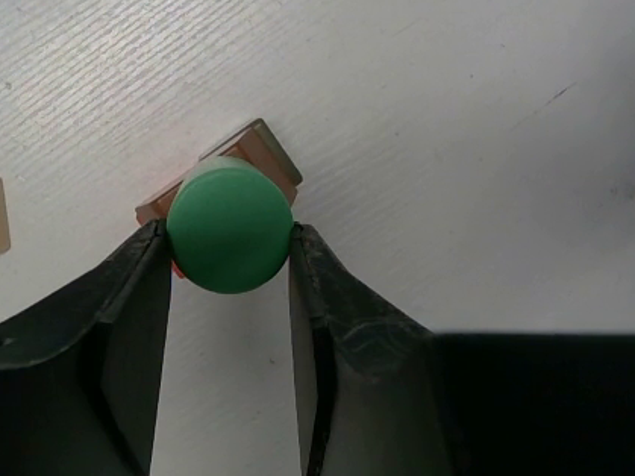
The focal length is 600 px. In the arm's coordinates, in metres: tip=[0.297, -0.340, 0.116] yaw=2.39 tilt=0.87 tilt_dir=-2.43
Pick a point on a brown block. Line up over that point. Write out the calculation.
Brown block: at (261, 152)
Spot straight below the gripper: (231, 236)
Offset right in the image ≈ 0.016 m
Offset up in the image ≈ 0.021 m
Image right, in the arm's axes = (cos(yaw), sin(yaw)) = (cos(2.39), sin(2.39)) = (-0.731, 0.683)
Image up, in the arm's axes = (-sin(yaw), cos(yaw)) = (-0.683, -0.731)
Move = offset right · image right + offset up · image up = 0.016 · (-0.731, 0.683) + 0.021 · (-0.683, -0.731) = (-0.026, -0.004) m
Target = tip + move = (0.297, -0.340) + (-0.026, -0.004) = (0.271, -0.344) m
Distance to move = √((-0.026)² + (-0.004)²) = 0.026 m
Lined up to begin with (within 0.02 m)? 0.026 ≥ 0.02, so no
